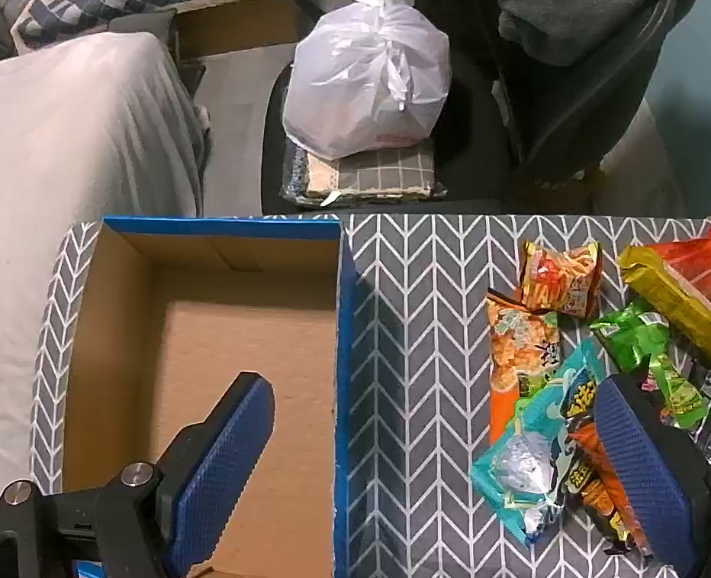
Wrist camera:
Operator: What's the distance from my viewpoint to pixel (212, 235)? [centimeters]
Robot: approximately 38.7 centimeters
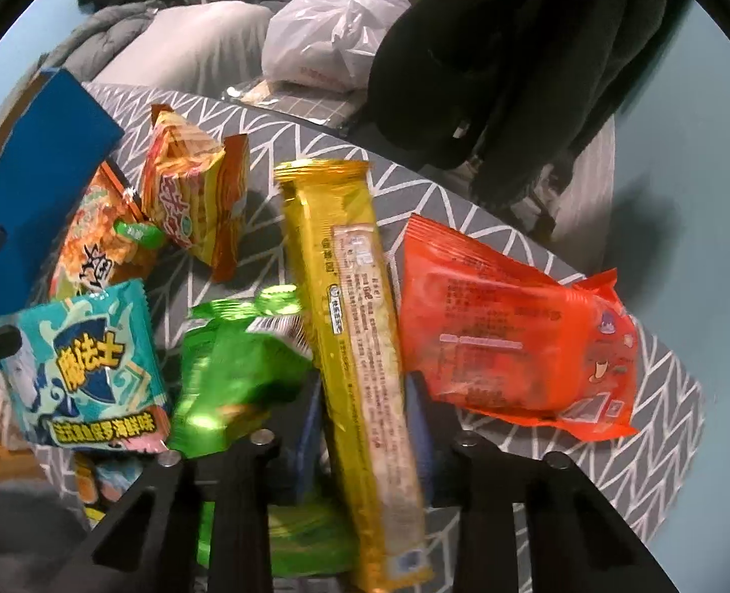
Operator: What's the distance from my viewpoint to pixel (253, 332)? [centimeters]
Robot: approximately 12.4 centimeters
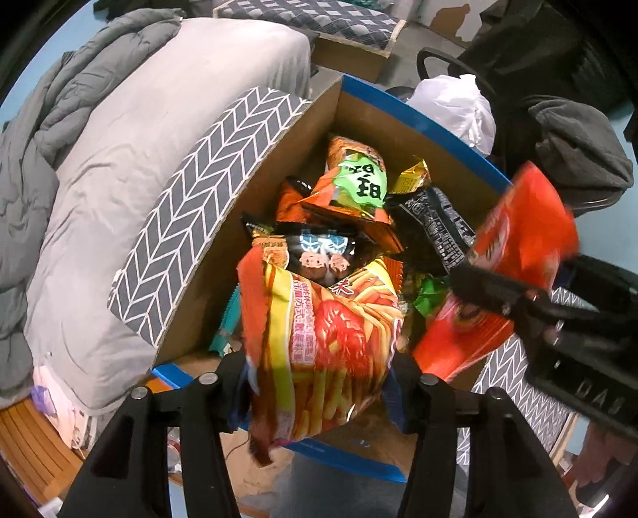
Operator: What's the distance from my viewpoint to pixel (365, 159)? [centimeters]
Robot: approximately 20.4 centimeters
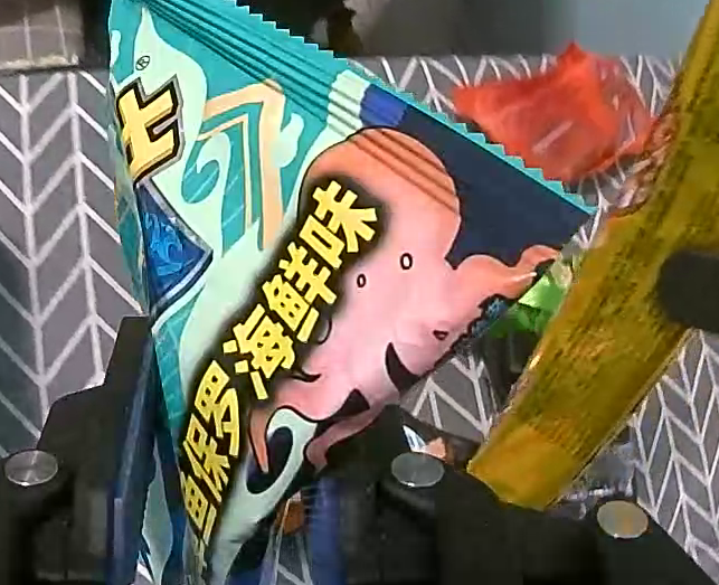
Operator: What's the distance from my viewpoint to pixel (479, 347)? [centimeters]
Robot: approximately 38.3 centimeters
